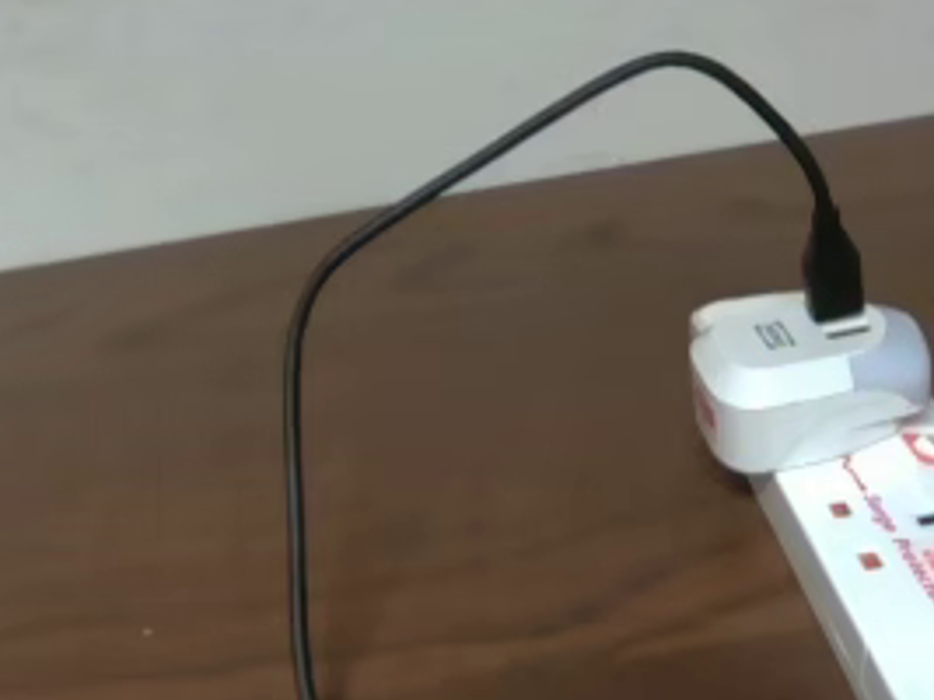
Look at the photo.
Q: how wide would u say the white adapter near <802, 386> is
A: approx. 0.070 meters
